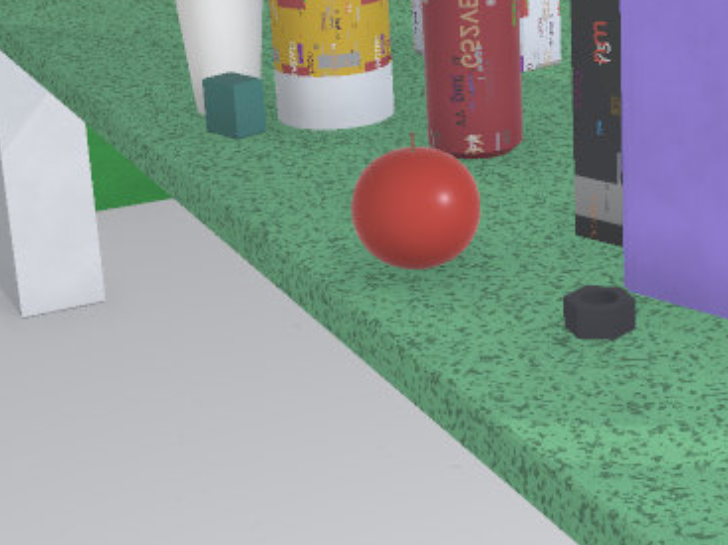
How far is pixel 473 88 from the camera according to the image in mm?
1155

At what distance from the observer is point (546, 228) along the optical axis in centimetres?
103.5

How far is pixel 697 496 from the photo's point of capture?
71.2cm

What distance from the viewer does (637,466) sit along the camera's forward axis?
0.740 meters

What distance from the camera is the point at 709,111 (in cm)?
85.7

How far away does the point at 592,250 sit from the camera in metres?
0.995

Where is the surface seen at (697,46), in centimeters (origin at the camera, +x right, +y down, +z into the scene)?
(16.6, -11.3, 85.1)

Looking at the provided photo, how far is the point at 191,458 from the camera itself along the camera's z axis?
2.560 metres

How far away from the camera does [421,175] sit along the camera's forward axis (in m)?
0.949

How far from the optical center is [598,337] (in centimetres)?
87.1
